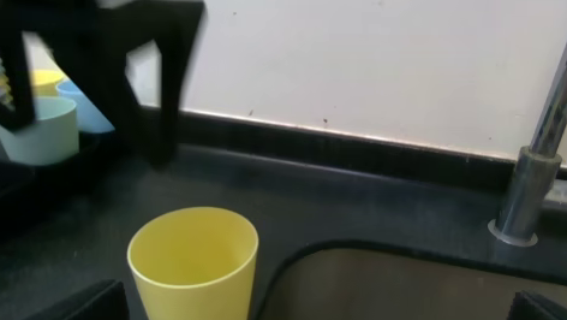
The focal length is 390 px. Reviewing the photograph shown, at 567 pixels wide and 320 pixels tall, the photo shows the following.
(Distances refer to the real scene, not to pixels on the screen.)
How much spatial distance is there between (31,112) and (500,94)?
0.433 m

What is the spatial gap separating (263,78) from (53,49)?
37.4 cm

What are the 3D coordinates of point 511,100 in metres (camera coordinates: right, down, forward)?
(0.258, -0.068, 0.424)

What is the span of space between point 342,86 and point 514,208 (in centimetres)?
23.4

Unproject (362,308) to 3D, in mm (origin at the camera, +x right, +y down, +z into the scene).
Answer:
(76, 142, 367)

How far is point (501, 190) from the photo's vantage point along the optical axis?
0.447 metres

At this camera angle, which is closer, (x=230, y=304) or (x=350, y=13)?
(x=230, y=304)

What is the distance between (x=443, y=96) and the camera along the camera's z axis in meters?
0.444

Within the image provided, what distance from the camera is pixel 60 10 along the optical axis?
0.141 m

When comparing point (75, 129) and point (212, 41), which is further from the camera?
point (212, 41)

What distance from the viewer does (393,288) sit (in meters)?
0.360

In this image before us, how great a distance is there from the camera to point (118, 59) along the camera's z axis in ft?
0.475

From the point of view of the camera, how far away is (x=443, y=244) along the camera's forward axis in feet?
1.182

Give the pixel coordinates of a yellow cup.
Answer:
[195,282]

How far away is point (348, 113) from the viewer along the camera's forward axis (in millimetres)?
486

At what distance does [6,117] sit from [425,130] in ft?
1.315

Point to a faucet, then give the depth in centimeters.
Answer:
(563, 107), 31.9 centimeters

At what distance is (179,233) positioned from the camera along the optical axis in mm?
267

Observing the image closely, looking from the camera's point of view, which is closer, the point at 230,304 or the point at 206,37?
the point at 230,304
